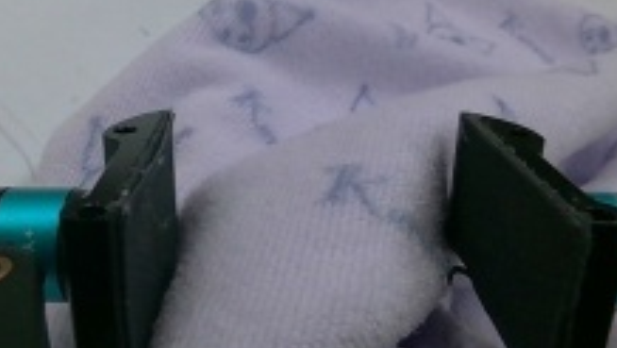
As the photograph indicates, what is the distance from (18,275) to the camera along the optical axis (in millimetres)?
66

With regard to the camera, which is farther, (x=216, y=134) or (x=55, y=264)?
(x=216, y=134)

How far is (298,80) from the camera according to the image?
0.18m

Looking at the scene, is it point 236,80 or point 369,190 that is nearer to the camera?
point 369,190

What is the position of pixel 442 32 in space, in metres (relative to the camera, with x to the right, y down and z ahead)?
(0.043, -0.046, 0.199)

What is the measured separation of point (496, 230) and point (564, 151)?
0.08 meters

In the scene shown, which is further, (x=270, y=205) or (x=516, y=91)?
(x=516, y=91)

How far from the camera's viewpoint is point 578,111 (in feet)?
0.54

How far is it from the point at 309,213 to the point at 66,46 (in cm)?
13.4

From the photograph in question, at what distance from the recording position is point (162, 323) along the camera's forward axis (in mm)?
86

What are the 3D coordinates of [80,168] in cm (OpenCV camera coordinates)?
(-6.0, -0.2, 15.7)

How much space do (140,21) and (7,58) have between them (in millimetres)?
47

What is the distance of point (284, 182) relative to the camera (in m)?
0.10

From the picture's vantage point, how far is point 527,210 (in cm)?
8.4

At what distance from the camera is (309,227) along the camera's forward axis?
0.10 meters

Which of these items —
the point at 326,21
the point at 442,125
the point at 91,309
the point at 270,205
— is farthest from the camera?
the point at 326,21

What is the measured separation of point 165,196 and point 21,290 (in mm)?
31

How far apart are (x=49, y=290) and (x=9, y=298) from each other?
0.01 meters

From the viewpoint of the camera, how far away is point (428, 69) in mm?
186

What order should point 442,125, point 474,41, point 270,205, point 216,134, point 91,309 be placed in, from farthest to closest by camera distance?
point 474,41 → point 216,134 → point 442,125 → point 270,205 → point 91,309

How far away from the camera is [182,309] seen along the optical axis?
0.09m

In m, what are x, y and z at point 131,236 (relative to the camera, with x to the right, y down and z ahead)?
(-0.022, 0.008, 0.076)

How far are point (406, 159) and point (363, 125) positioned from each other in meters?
0.01
